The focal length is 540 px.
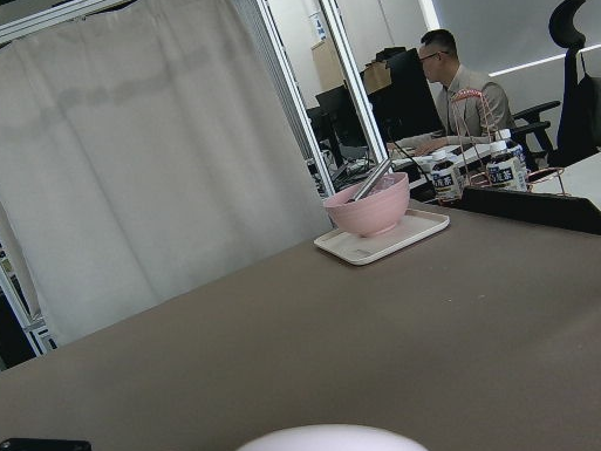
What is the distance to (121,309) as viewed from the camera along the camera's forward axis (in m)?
1.877

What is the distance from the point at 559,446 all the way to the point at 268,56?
5.886ft

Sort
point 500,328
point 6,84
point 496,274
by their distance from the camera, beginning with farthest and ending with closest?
point 6,84
point 496,274
point 500,328

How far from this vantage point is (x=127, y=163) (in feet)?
6.080

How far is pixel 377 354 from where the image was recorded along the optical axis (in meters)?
0.687

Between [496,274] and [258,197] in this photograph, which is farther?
[258,197]

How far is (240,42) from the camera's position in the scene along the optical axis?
74.82 inches

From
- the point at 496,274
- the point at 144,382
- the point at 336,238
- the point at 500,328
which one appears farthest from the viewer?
the point at 336,238

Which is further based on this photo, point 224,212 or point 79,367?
point 224,212

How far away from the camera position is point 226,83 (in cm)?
189.6

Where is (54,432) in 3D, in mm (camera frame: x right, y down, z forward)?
(-378, 319, 820)

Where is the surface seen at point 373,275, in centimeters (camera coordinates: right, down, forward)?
(12.8, 8.9, 96.2)

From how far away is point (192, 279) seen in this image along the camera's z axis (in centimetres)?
192.4

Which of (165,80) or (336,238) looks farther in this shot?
(165,80)

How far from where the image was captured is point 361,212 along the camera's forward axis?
1.145 meters

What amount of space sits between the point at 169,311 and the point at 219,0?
3.834 feet

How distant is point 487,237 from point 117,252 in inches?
52.61

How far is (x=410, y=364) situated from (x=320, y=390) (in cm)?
11.2

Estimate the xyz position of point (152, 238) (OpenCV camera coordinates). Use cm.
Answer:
(-51.8, 4.5, 188.5)

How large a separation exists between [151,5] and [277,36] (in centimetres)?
44.4

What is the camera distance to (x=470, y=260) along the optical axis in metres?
0.863

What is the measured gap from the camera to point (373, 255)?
3.382 ft

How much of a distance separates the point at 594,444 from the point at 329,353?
364 mm
